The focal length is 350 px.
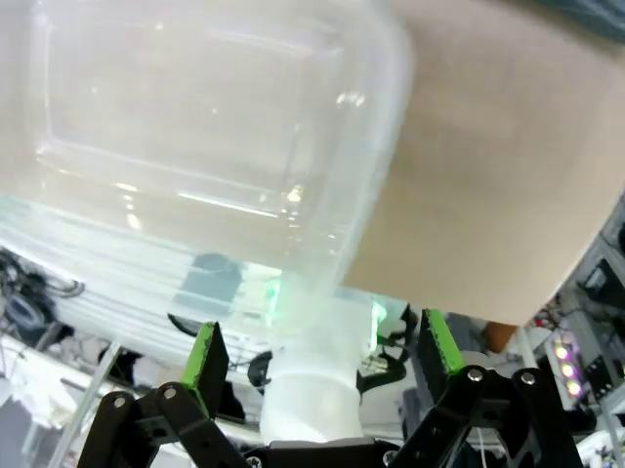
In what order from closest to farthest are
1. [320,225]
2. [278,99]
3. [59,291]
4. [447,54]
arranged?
[447,54], [278,99], [320,225], [59,291]

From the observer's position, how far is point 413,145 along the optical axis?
0.776 feet

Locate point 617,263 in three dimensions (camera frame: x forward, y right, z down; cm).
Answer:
(104.1, 122.0, 9.1)

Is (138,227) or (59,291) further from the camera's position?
(59,291)

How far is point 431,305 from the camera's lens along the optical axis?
0.32 meters

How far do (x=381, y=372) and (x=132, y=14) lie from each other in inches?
20.73

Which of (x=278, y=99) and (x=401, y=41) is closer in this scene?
(x=401, y=41)

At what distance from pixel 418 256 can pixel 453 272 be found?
0.04 metres

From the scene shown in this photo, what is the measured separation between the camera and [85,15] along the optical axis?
19.2cm

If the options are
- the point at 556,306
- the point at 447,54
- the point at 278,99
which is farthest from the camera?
the point at 556,306

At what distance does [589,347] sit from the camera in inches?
39.21

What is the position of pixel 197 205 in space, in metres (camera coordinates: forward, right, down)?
(0.286, -0.097, -0.030)

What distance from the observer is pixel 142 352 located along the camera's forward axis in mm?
709

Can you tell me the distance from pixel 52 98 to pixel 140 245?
167mm

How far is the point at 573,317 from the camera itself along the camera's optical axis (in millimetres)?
1205

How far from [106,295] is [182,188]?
46.4cm

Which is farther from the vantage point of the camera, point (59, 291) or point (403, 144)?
point (59, 291)

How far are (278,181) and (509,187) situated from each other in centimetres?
17.9

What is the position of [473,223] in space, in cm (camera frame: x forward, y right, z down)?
(26.7, 12.9, -1.4)

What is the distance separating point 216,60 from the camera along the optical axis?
21.5 cm

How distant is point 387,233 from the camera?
28.2 cm

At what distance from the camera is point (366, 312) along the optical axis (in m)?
0.46

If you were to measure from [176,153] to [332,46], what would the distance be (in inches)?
5.66
